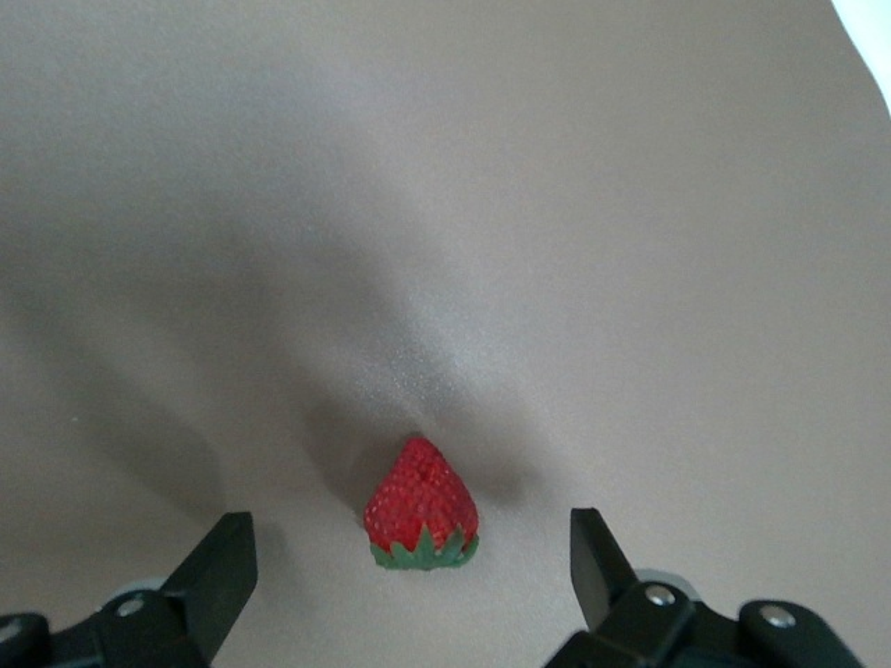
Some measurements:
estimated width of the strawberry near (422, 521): 3 centimeters
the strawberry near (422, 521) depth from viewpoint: 14 centimeters
